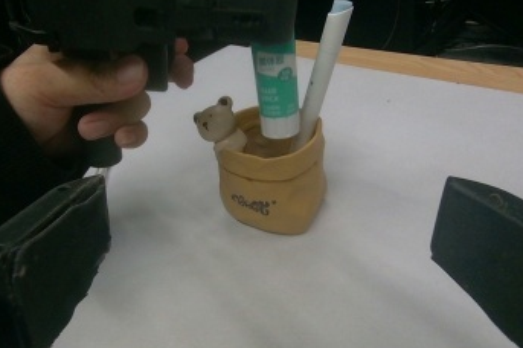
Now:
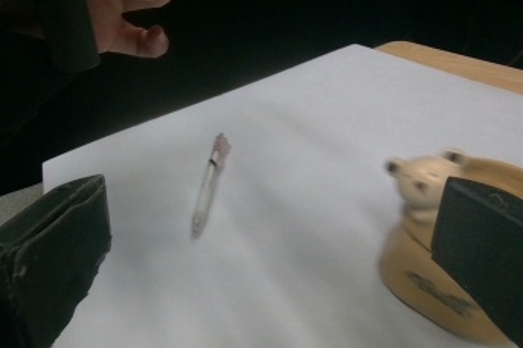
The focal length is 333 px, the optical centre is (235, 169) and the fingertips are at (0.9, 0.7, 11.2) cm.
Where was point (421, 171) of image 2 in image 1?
[206, 115]
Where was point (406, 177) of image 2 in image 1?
[200, 122]
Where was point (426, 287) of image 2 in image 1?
[242, 202]
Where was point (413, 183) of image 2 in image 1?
[202, 124]
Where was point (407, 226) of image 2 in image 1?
[218, 159]
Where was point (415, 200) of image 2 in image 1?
[207, 136]
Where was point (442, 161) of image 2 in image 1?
[219, 106]
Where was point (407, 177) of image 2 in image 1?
[200, 121]
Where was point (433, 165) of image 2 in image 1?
[214, 110]
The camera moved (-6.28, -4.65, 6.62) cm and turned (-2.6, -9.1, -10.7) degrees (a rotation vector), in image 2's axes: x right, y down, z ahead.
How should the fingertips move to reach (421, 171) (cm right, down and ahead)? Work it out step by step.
In image 1: (206, 115)
Lens distortion: small
Without the rotation = (206, 115) rotated by (2.6, 9.1, 10.7) degrees = (271, 100)
Shift in x = 271 - 421 = -150 px
Pixels from centre = 271 - 235 = 36 px
Depth = (focal length * move right - pixels from centre * move ahead) / shift = (333 * (-6.28) - 36 * 6.62) / (-150) = (-2091.24 - 238.32) / (-150) = -2329.56 / (-150) = 15.5 cm
Right of the camera = (x - centre x) * depth / focal length = (421 - 235) * 15.5 / 333 = 8.7 cm
Down from the camera = (y - centre y) * depth / focal length = (171 - 169) * 15.5 / 333 = 0.1 cm
Offset = (right, down, depth) - fingertips = (8.7, 0.1, 15.5) - (0.9, 0.7, 11.2) = (7.8, -0.6, 4.3) cm
Would the fingertips close on that exact spot? no
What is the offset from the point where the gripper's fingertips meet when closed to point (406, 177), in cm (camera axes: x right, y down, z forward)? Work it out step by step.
In image 1: (200, 122)
Lens distortion: small
Without the rotation = (200, 122) rotated by (2.6, 9.1, 10.7) degrees = (263, 106)
Shift in x = 263 - 406 = -143 px
Pixels from centre = 263 - 235 = 28 px
Depth = (focal length * move right - pixels from centre * move ahead) / shift = (333 * (-6.28) - 28 * 6.62) / (-143) = (-2091.24 - 185.36) / (-143) = -2276.6 / (-143) = 15.9 cm
Right of the camera = (x - centre x) * depth / focal length = (406 - 235) * 15.9 / 333 = 8.2 cm
Down from the camera = (y - centre y) * depth / focal length = (177 - 169) * 15.9 / 333 = 0.4 cm
Offset = (right, down, depth) - fingertips = (8.2, 0.4, 15.9) - (0.9, 0.7, 11.2) = (7.3, -0.3, 4.7) cm
Would the fingertips close on that exact spot? no
